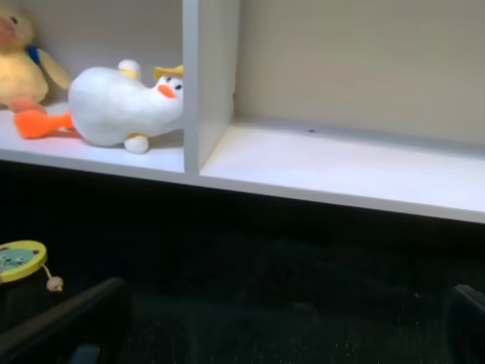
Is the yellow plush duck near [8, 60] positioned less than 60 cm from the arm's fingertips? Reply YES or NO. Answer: YES
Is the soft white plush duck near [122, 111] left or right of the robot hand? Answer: left
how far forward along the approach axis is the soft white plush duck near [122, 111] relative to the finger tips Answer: approx. 9.0 in
